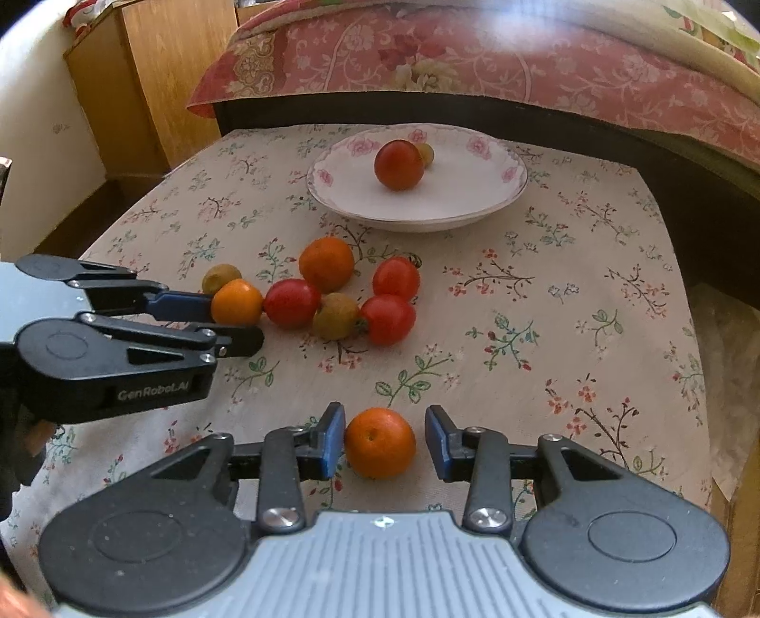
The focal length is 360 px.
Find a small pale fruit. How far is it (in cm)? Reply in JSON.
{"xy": [336, 316], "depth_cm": 19.5}
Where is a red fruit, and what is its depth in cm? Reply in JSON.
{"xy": [389, 316], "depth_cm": 18.8}
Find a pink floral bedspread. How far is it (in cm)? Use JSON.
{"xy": [536, 61], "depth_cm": 26.6}
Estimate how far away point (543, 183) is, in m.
0.294
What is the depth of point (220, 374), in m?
0.200
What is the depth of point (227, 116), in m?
0.449
